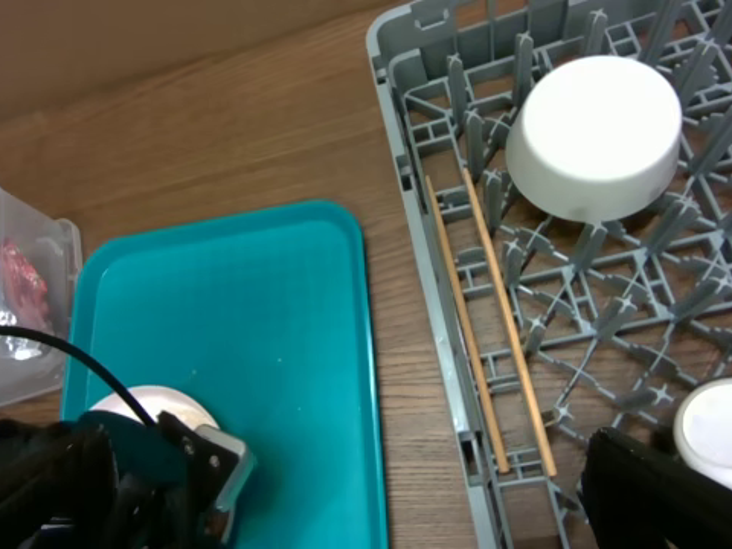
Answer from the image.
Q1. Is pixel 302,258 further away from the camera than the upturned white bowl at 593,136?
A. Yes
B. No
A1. A

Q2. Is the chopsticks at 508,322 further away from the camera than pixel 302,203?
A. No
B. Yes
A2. A

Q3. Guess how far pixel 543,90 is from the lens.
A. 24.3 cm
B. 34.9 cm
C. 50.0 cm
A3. B

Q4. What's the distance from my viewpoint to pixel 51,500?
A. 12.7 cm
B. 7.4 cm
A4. B

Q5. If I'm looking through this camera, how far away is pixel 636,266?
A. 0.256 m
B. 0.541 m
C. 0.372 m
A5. C

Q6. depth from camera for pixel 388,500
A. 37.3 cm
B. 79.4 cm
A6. A

